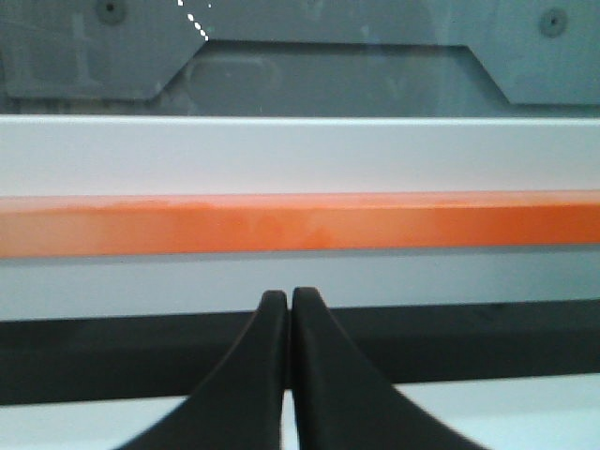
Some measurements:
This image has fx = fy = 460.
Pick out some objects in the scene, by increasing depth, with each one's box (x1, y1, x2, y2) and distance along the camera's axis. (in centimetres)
orange bar: [0, 190, 600, 258]; 20.2 cm
white panel: [0, 116, 600, 196]; 21.7 cm
white panel: [0, 247, 600, 320]; 23.3 cm

